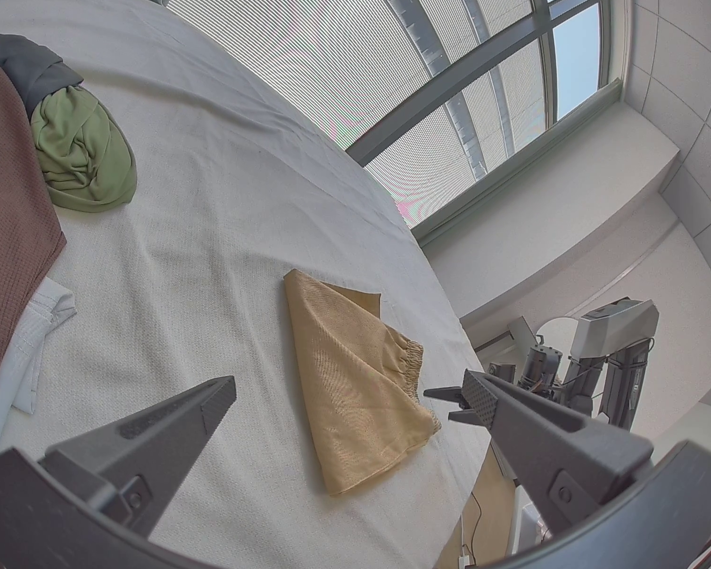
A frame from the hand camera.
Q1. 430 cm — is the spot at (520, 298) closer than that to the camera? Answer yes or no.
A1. yes

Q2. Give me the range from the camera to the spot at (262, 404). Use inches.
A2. 7.9 in

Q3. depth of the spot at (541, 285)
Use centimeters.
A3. 217.7 cm

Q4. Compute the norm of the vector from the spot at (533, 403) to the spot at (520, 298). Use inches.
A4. 109.0 in

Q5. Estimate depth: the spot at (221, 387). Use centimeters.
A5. 8.0 cm

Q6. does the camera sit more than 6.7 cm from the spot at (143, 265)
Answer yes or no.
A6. yes

